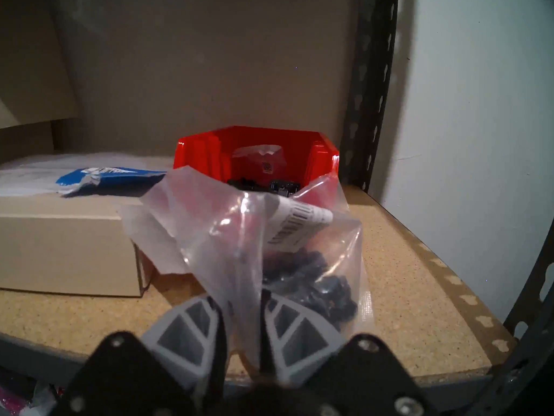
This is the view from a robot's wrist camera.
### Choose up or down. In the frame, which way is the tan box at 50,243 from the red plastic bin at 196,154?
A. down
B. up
A

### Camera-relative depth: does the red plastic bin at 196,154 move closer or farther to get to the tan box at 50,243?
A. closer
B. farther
A

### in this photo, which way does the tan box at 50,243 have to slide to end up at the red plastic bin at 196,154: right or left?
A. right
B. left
A

